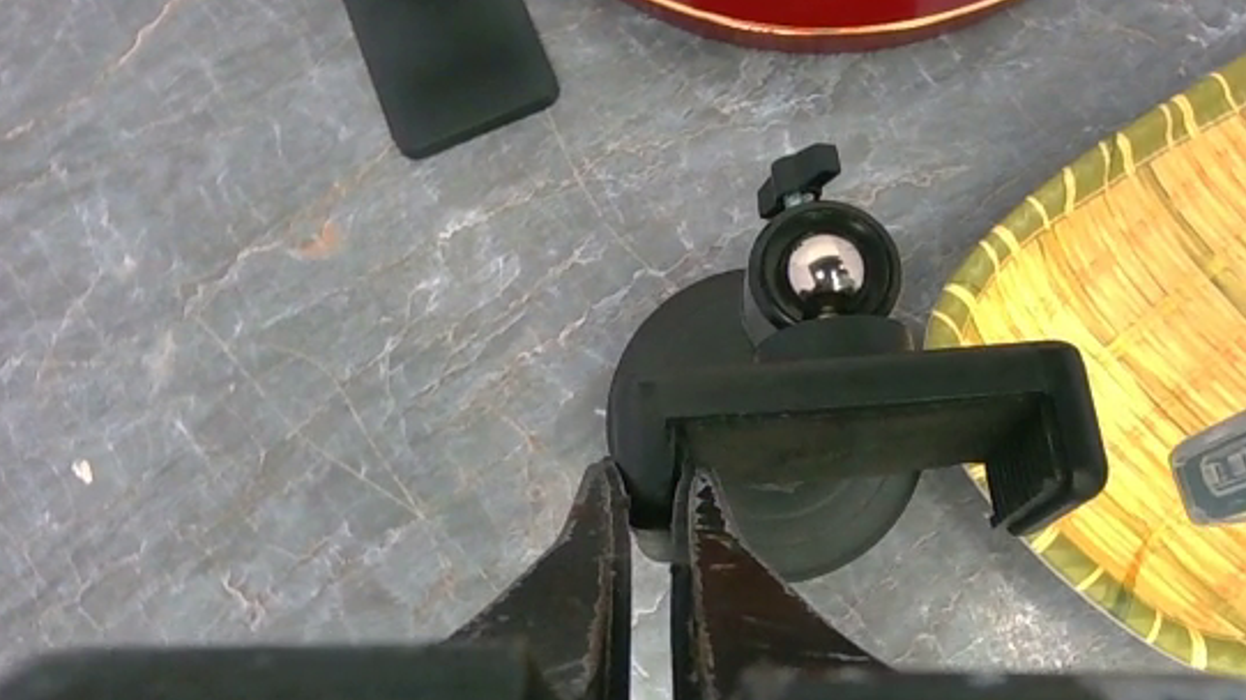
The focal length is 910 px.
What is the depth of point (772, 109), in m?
0.358
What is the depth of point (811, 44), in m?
0.350
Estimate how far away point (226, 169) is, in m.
0.371
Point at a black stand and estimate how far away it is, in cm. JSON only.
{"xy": [434, 3], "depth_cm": 37.4}
